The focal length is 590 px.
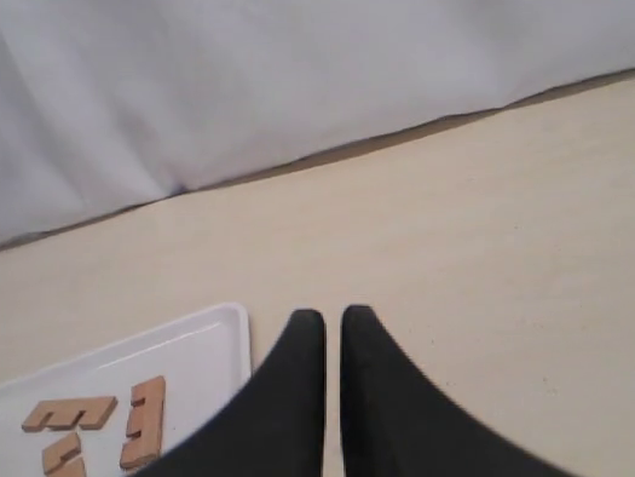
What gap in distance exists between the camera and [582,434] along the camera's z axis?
31.4 centimetres

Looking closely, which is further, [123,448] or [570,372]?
[123,448]

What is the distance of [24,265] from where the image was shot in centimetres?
71.9

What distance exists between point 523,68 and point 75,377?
0.52m

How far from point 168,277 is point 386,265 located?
226 mm

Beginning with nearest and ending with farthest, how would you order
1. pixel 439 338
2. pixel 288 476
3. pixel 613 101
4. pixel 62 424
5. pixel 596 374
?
1. pixel 288 476
2. pixel 596 374
3. pixel 439 338
4. pixel 62 424
5. pixel 613 101

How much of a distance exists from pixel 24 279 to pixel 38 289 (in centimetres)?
4.7

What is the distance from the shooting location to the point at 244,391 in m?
0.09

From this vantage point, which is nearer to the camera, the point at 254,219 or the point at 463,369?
the point at 463,369

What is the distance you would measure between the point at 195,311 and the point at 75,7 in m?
0.33

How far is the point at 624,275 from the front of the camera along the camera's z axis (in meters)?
0.39

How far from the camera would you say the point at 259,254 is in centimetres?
56.2

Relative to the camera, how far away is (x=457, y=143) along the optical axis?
0.62 metres

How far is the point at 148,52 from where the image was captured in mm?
616

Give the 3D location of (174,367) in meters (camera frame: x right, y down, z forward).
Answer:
(-0.111, 0.100, 0.467)

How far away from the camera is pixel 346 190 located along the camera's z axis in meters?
0.61

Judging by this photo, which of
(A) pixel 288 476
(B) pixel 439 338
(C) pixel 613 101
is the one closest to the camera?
(A) pixel 288 476

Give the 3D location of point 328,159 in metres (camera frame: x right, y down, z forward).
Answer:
(0.013, -0.092, 0.688)

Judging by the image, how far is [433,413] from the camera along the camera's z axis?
0.08m

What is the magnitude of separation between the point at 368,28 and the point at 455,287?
0.30 m

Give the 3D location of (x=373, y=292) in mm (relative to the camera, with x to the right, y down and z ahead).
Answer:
(43, 41, 461)

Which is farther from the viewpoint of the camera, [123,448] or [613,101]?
[613,101]
